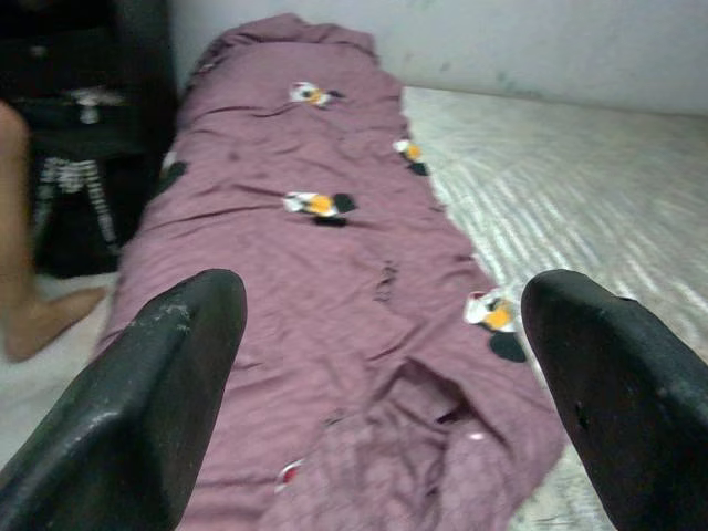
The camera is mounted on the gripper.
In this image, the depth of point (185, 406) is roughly 6.9 centimetres.
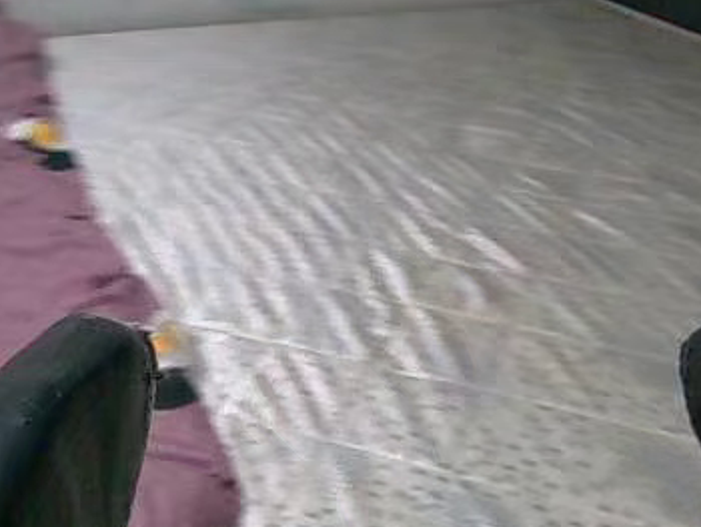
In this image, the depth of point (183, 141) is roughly 107.9 centimetres.
